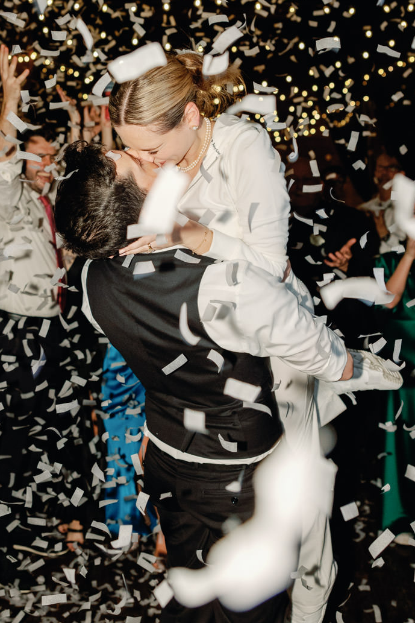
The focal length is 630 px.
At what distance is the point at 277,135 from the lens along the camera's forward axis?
1067 centimetres

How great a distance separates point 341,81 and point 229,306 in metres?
8.17

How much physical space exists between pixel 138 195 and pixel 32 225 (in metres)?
1.88

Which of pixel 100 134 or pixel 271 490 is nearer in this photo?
pixel 271 490

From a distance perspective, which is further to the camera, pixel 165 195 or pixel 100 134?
pixel 100 134

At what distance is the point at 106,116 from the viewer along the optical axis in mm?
3478

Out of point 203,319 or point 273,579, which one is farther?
point 273,579

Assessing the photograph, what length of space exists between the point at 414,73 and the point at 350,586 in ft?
23.0

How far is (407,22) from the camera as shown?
714 cm

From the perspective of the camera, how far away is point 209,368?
1.57 metres

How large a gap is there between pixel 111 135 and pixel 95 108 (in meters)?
0.19

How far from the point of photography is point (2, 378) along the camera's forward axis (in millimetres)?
3254

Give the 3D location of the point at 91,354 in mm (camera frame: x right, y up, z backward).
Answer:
(-710, -259, -3873)

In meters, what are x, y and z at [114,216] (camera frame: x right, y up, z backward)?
(-0.22, 0.23, -1.50)

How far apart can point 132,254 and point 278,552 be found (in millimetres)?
924

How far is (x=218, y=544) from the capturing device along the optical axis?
5.81ft

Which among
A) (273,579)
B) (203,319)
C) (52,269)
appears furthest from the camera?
(52,269)

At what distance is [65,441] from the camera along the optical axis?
3654mm

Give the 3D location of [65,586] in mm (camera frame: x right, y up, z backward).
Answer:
(-704, -1356, -3200)

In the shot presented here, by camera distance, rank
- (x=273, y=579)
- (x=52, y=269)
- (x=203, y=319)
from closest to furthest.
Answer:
(x=203, y=319) < (x=273, y=579) < (x=52, y=269)

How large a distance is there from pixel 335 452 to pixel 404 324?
77cm

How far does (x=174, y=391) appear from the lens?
1.68 m

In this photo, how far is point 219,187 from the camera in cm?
212
